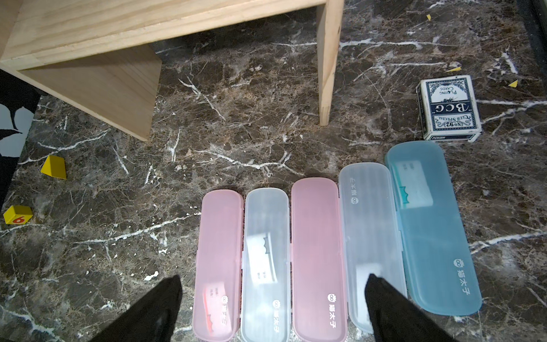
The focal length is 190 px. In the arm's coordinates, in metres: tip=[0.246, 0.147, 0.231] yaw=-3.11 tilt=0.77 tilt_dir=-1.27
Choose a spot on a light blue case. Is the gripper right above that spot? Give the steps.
Light blue case: at (439, 268)
Where the gripper would land: (306, 250)
Error right in the picture: about 0.172 m
Error up in the picture: about -0.016 m
Picture right, in the arm's axes = (cos(yaw), sin(yaw)) = (cos(-3.11), sin(-3.11)) = (-1.000, -0.032)
Picture up, in the arm's axes = (-sin(yaw), cos(yaw)) = (0.032, -1.000)
Move = error right * picture right + error up * picture up = 0.172 * (-1.000, -0.032) + (-0.016) * (0.032, -1.000) = (-0.173, 0.010) m
Goal = tip + move = (0.246, 0.147) + (-0.173, 0.010) = (0.073, 0.157) m
Length of the move = sqrt((-0.173)^2 + 0.010^2) = 0.173 m
Lined up (within 0.02 m)? 0.173 >= 0.02, so no
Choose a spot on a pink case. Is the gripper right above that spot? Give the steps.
Pink case: at (320, 305)
Where the gripper would land: (306, 250)
Error right in the picture: about 0.017 m
Error up in the picture: about -0.068 m
Picture right, in the arm's axes = (cos(yaw), sin(yaw)) = (cos(-3.11), sin(-3.11)) = (-1.000, -0.032)
Picture up, in the arm's axes = (-sin(yaw), cos(yaw)) = (0.032, -1.000)
Move = error right * picture right + error up * picture up = 0.017 * (-1.000, -0.032) + (-0.068) * (0.032, -1.000) = (-0.019, 0.067) m
Goal = tip + move = (0.246, 0.147) + (-0.019, 0.067) = (0.227, 0.214) m
Length of the move = sqrt((-0.019)^2 + 0.067^2) = 0.070 m
Lined up (within 0.02 m)? 0.070 >= 0.02, so no
